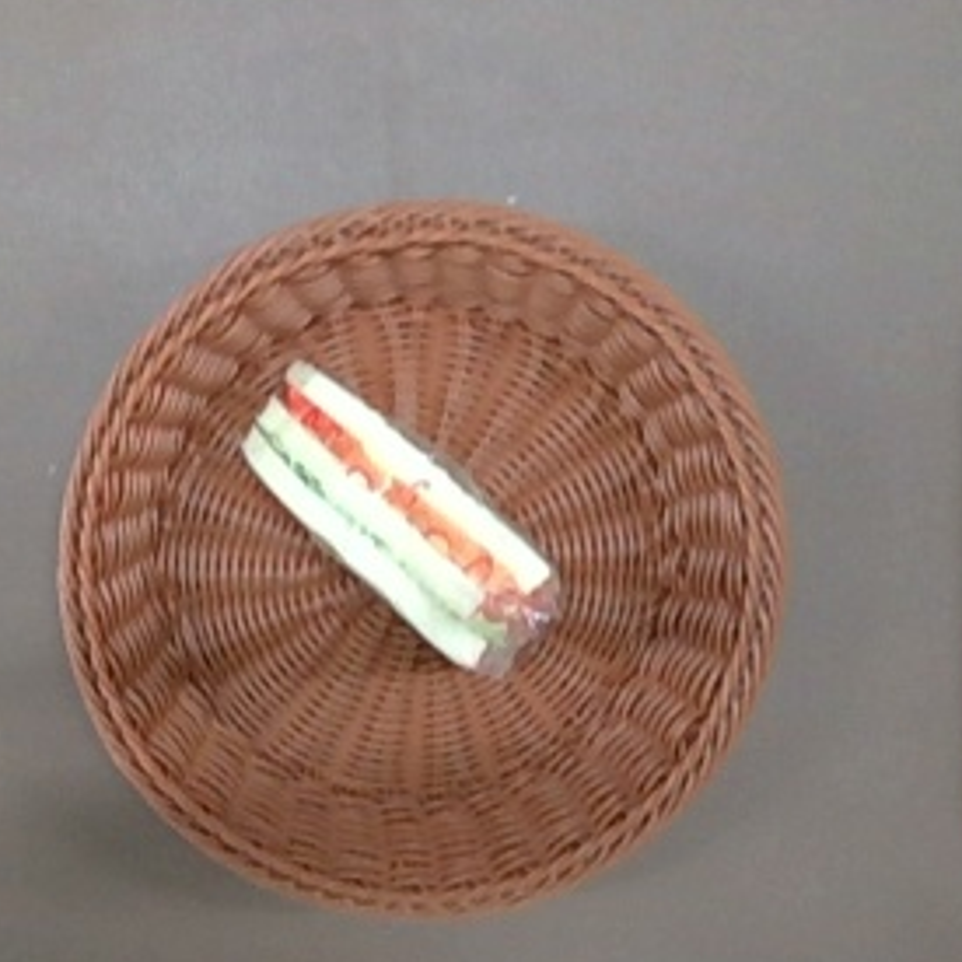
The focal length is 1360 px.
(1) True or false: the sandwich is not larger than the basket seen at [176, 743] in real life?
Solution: true
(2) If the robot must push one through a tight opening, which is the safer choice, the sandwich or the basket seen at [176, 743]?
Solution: the sandwich
